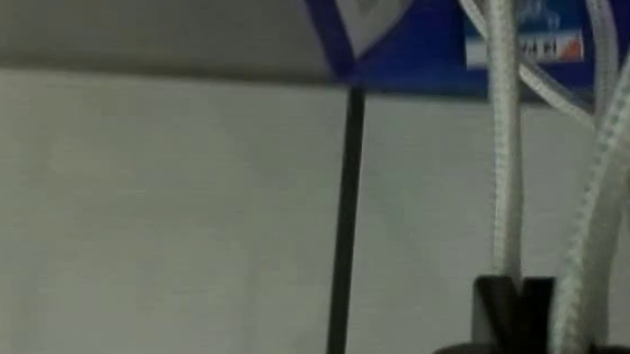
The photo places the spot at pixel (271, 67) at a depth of 33 cm.
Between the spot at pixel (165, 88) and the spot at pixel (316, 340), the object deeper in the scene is the spot at pixel (165, 88).
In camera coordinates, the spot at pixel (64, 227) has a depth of 31 cm.
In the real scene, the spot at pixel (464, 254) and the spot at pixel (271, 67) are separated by 11 cm, point to point.
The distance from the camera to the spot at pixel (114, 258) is 30 cm.
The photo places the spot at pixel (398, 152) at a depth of 32 cm.
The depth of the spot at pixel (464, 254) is 30 cm.
